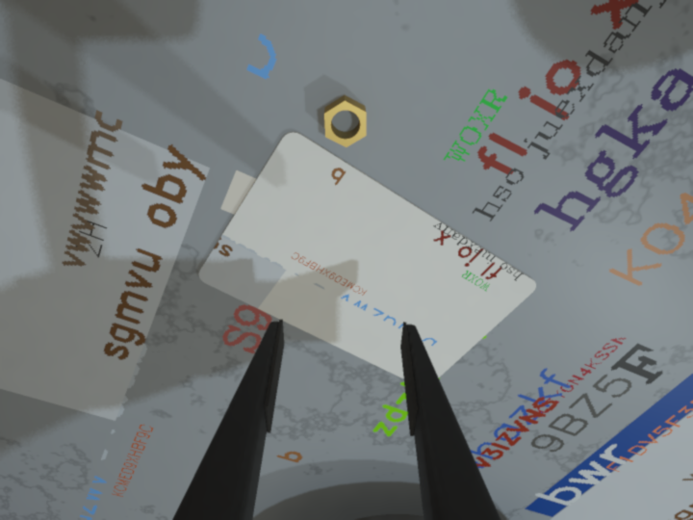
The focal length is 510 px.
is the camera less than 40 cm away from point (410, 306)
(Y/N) Y
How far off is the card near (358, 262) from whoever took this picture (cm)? 14.4 cm
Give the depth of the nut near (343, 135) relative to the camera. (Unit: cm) 12.1 cm
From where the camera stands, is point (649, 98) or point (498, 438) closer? point (649, 98)
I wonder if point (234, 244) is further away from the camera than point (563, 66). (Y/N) Y
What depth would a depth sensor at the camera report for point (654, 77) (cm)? 11.7 cm
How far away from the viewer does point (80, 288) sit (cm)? 15.0 cm
